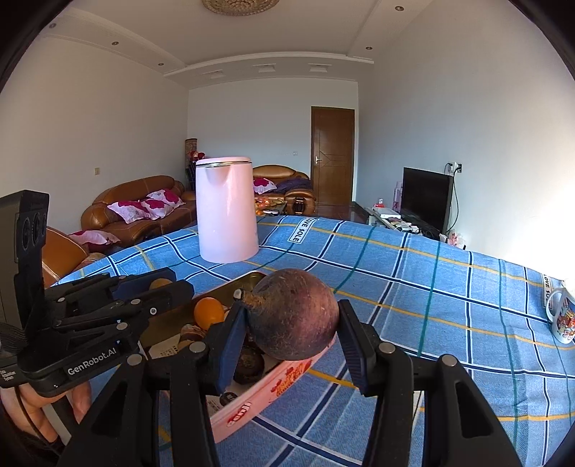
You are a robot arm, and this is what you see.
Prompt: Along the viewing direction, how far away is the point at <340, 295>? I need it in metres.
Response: 0.340 m

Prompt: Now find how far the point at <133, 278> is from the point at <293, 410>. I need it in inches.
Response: 7.1 in

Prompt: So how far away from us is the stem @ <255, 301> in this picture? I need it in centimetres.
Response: 9.6 cm

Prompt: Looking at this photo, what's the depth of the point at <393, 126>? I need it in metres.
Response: 2.337 m

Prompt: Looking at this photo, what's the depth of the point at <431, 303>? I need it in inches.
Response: 11.9 in

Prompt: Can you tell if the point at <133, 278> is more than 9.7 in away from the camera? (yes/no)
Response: No

